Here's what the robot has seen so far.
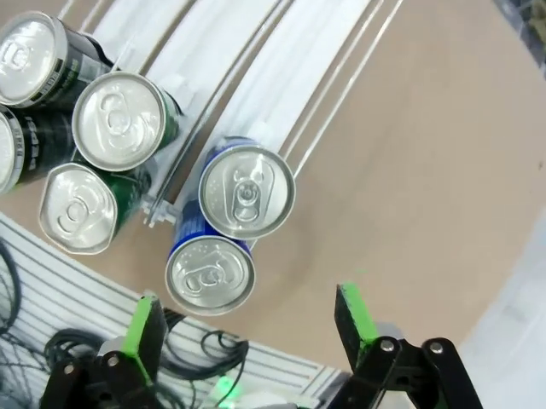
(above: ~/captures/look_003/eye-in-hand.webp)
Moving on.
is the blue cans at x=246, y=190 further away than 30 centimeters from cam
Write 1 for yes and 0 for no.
0
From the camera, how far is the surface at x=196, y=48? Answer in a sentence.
Seen from the camera, the surface at x=196, y=48 lies at a depth of 25.1 centimeters.
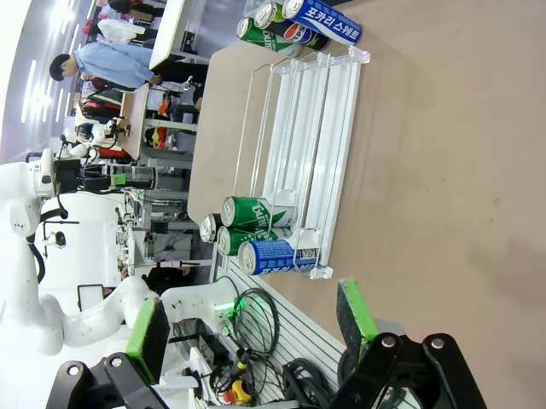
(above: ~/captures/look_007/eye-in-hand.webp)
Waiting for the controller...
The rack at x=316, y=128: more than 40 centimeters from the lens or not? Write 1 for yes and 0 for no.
1
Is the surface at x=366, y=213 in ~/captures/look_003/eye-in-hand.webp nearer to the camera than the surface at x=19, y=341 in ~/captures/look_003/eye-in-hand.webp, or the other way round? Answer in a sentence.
Between the surface at x=19, y=341 in ~/captures/look_003/eye-in-hand.webp and the surface at x=366, y=213 in ~/captures/look_003/eye-in-hand.webp, the one closer to the camera is the surface at x=366, y=213 in ~/captures/look_003/eye-in-hand.webp.
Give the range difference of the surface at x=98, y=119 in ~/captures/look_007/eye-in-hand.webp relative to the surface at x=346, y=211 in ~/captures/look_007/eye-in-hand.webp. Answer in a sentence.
Along the optical axis, the surface at x=98, y=119 in ~/captures/look_007/eye-in-hand.webp is offset behind the surface at x=346, y=211 in ~/captures/look_007/eye-in-hand.webp by 304.5 centimeters.
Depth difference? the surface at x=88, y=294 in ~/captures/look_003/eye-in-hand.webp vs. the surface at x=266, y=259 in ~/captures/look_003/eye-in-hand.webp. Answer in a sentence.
The additional distance from the camera to the surface at x=88, y=294 in ~/captures/look_003/eye-in-hand.webp, beyond the surface at x=266, y=259 in ~/captures/look_003/eye-in-hand.webp, is 11.7 centimeters.
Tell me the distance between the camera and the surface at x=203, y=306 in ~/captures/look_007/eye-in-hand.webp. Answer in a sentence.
In camera coordinates, the surface at x=203, y=306 in ~/captures/look_007/eye-in-hand.webp has a depth of 100.6 centimeters.
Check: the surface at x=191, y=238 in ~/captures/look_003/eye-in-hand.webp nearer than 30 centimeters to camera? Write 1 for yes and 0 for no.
1
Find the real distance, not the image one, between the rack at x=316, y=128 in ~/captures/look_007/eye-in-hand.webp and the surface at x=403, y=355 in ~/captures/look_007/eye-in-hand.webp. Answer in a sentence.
A straight line from the rack at x=316, y=128 in ~/captures/look_007/eye-in-hand.webp to the surface at x=403, y=355 in ~/captures/look_007/eye-in-hand.webp would be 49.1 centimeters long.
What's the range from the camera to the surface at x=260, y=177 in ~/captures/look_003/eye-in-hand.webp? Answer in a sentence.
Seen from the camera, the surface at x=260, y=177 in ~/captures/look_003/eye-in-hand.webp lies at a depth of 16.1 centimeters.
